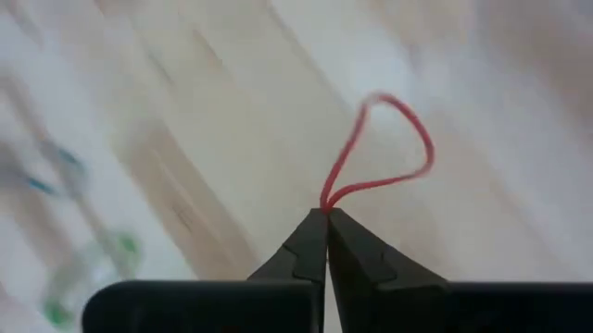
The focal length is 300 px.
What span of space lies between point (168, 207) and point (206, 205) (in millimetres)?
25

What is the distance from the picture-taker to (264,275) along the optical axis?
2.39 inches

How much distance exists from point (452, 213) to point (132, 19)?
0.739 ft

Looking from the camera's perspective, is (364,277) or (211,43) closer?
(364,277)

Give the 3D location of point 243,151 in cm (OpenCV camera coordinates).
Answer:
(-3.2, -1.1, 18.1)

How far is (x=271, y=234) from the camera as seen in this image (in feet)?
0.59

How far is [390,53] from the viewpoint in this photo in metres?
0.17

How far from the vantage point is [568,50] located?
0.16 metres

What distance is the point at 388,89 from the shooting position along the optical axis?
0.17 m

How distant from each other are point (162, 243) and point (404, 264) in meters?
0.17

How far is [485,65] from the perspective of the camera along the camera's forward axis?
0.16 meters

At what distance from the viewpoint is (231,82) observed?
18.1 cm

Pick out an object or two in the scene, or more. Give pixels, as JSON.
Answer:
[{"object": "red band", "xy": [384, 152]}]

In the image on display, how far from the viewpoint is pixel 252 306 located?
3.6cm

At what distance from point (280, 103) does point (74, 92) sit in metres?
0.14

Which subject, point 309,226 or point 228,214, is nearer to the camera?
point 309,226

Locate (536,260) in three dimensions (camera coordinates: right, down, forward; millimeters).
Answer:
(129, 49, 162)

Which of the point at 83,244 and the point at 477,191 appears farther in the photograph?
the point at 83,244
